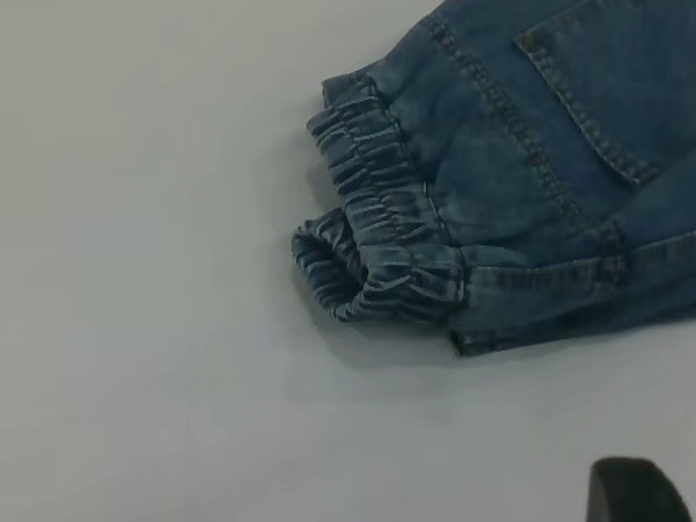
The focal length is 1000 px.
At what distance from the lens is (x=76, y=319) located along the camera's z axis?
1.611ft

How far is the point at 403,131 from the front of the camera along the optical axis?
0.531 m

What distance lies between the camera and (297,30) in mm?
614

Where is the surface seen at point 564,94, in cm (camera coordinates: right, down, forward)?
(11.5, -8.9, 53.4)

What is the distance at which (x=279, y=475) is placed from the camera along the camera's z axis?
1.453 ft

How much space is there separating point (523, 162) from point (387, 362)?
126 millimetres

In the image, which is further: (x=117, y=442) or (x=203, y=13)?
(x=203, y=13)

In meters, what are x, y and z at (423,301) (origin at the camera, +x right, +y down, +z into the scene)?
(0.035, 0.019, 0.462)

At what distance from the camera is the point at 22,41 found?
0.605 metres

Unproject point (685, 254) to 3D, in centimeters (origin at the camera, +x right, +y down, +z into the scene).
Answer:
(16.3, -0.3, 48.1)

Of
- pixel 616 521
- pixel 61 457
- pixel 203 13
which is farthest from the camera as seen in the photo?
pixel 203 13

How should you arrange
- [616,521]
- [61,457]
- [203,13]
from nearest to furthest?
1. [616,521]
2. [61,457]
3. [203,13]

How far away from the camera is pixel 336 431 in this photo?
17.95 inches

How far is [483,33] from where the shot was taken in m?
0.552

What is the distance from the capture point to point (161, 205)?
0.533m

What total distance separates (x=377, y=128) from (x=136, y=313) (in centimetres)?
15.8

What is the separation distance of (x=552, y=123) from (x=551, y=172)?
35 millimetres

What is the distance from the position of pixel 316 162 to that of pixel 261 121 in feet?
0.143

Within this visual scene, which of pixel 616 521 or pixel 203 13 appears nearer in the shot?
pixel 616 521

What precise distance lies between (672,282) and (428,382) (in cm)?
13.0

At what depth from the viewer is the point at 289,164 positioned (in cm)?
55.1

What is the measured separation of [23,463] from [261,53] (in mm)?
279
